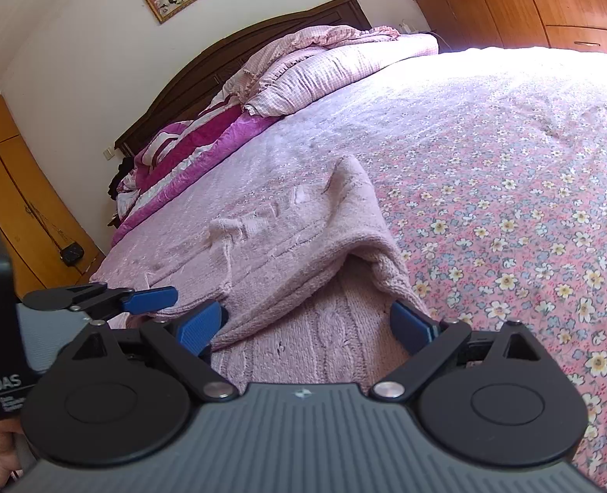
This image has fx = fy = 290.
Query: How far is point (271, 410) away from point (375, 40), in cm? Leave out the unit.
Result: 141.9
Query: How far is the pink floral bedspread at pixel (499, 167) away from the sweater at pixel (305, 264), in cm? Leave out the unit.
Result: 18.0
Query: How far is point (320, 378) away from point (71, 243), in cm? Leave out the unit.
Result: 286.4
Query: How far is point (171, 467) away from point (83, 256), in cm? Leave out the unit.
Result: 291.3
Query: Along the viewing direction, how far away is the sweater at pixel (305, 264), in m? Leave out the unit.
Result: 0.186
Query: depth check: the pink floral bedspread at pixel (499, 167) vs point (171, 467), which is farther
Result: pink floral bedspread at pixel (499, 167)
